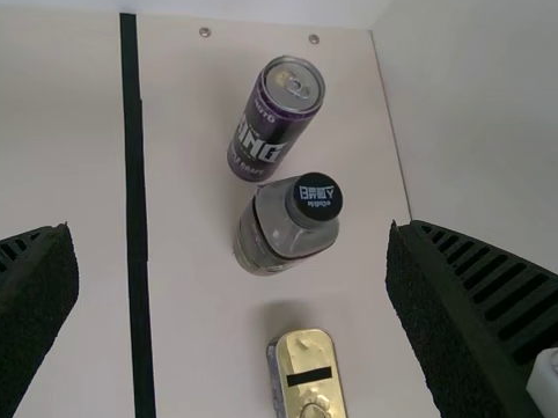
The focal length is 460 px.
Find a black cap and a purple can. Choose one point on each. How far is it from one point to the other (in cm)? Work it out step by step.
Black cap: pixel (318, 200), depth ≈ 32.9 cm
Purple can: pixel (288, 92), depth ≈ 36.9 cm
Gap in the image plane ≈ 9.1 cm
Depth gap = 36.9 − 32.9 = 4.0 cm
Total distance = √(gap in the image plane² + depth gap²) = √(9.1² + 4.0²) = 9.9 cm
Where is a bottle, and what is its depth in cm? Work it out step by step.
Pixel: (288, 224)
Edges: (269, 185), (305, 257)
Apparent size = √((305 − 269)² + (257 − 185)²) = 80 px
Real size ≈ 6.4 cm
Depth = focal length × real size ÷ apparent size = 460 × 6.4 ÷ 80 = 36.8 cm
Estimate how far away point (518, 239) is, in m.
0.40
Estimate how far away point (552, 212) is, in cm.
36.7
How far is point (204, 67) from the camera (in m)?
0.53
